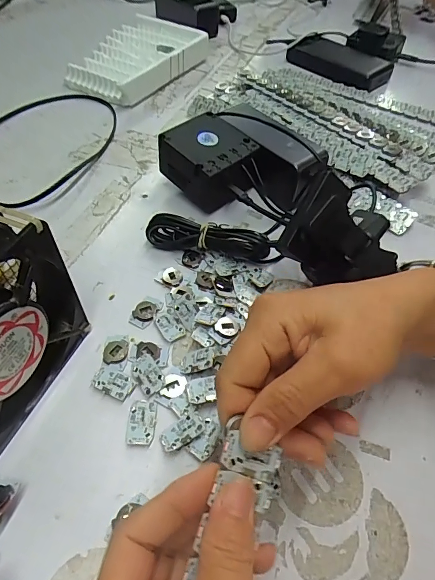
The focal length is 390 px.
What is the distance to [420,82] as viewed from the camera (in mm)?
598

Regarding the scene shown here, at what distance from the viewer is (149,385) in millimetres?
278

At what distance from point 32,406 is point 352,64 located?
0.616 meters

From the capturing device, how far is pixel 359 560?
0.730ft

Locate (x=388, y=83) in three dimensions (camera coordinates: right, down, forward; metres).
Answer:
(0.250, -0.303, 0.568)

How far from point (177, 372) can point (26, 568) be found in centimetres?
14.1

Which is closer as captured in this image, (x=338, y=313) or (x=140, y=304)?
(x=338, y=313)

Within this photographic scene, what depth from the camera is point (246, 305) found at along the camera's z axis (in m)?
0.322

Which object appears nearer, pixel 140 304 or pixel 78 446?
pixel 78 446

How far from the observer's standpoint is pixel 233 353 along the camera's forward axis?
0.194 metres

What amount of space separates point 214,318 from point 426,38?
2.549ft

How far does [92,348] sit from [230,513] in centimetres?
17.7

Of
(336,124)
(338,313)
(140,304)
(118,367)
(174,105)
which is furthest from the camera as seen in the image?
(174,105)

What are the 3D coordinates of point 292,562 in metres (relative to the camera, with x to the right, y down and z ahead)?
(0.043, 0.155, 0.221)

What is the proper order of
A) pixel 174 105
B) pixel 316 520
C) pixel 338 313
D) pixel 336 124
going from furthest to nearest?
1. pixel 174 105
2. pixel 336 124
3. pixel 316 520
4. pixel 338 313

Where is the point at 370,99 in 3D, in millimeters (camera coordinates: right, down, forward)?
(218, -271, 552)

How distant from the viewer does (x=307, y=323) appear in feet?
0.633

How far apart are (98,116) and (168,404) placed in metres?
0.415

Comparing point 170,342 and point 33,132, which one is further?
point 33,132

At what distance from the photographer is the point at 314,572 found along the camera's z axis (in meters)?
0.218

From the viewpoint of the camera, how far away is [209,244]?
352 mm

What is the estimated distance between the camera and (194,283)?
1.114 ft

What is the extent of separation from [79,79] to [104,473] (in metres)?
0.529
